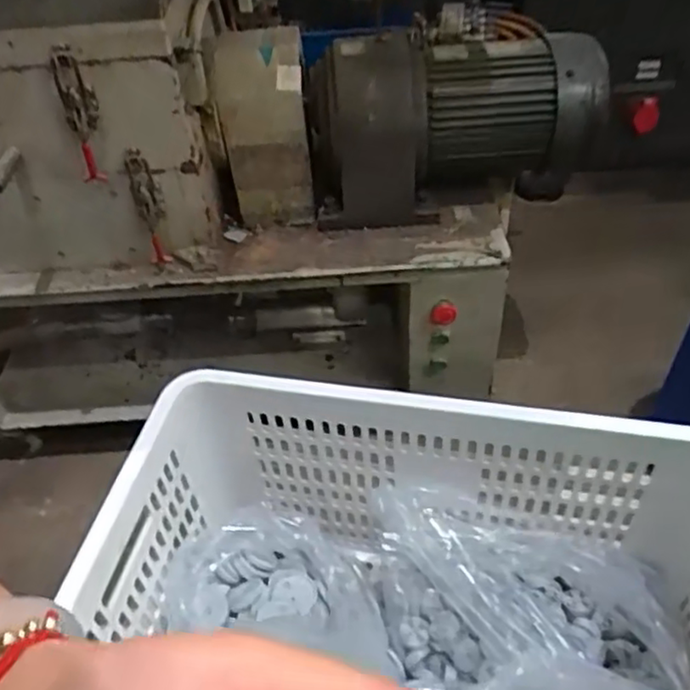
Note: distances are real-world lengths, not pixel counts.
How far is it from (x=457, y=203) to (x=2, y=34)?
2.400ft

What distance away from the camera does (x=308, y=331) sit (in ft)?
4.69

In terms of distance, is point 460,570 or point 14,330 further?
point 14,330

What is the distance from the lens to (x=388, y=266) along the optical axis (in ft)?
3.52

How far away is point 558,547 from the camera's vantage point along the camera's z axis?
731 mm

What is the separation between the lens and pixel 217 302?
4.556 feet

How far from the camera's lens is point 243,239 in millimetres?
1130

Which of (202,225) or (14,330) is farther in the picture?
(14,330)

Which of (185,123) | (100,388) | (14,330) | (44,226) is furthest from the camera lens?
(14,330)

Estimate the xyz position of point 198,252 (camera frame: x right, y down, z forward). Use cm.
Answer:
(-22.7, -14.3, 105.6)

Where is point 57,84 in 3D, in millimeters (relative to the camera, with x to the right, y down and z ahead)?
(-373, -338, 883)

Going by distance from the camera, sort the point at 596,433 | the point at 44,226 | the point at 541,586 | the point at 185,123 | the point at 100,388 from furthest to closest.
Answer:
the point at 100,388 > the point at 44,226 > the point at 185,123 > the point at 541,586 > the point at 596,433

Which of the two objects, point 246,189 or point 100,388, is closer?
point 246,189

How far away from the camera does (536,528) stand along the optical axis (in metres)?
0.74

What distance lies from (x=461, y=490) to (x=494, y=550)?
7.6cm

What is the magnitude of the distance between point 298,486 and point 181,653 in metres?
0.62

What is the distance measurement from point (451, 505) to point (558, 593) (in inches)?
5.49

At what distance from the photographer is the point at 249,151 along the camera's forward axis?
1064 millimetres

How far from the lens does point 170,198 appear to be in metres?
1.02

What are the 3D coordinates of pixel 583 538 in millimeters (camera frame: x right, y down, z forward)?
(260, 211, 744)

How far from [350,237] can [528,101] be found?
0.37 m

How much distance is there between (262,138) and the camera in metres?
1.09

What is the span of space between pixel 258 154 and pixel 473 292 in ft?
1.33
